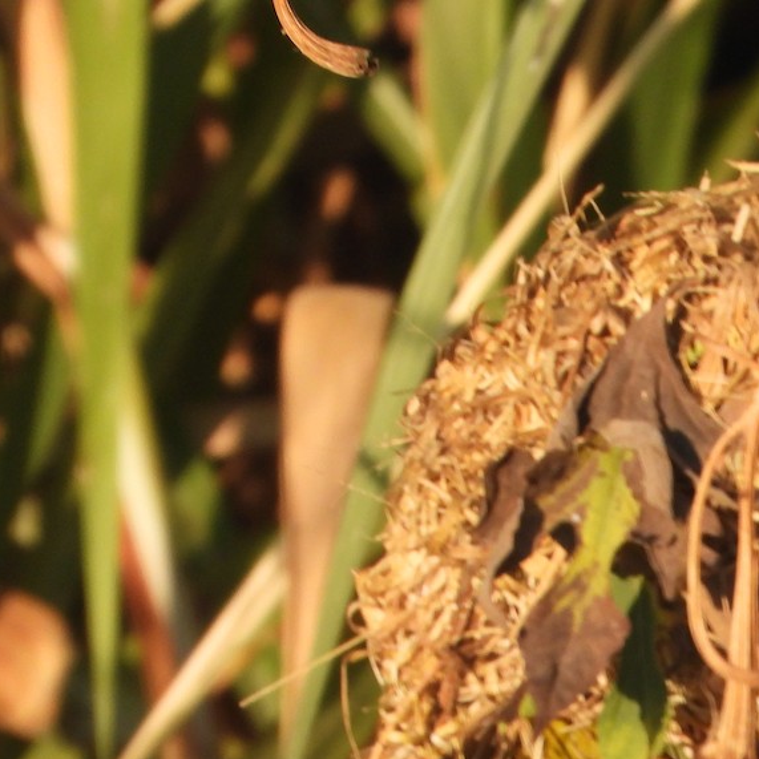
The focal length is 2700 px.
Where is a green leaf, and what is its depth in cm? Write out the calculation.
Pixel: (580, 585)
Edge pixels: (541, 726), (605, 448)
Size in pixels = sqrt((605 - 541)^2 + (726 - 448)^2) = 285 px
Physical size ≈ 4.3 cm
Distance from the camera = focal length * physical size / size in pixels = 2700 * 4.3 / 285 = 40.7 cm
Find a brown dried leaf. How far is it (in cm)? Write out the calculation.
Pixel: (649, 432)
Edge pixels: (629, 327), (677, 592)
Size in pixels = sqrt((677 - 629)^2 + (592 - 327)^2) = 269 px
Physical size ≈ 4.1 cm
Distance from the camera = focal length * physical size / size in pixels = 2700 * 4.1 / 269 = 41.2 cm
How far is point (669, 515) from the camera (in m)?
0.406
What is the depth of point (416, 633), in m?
0.461
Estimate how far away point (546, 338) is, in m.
0.448
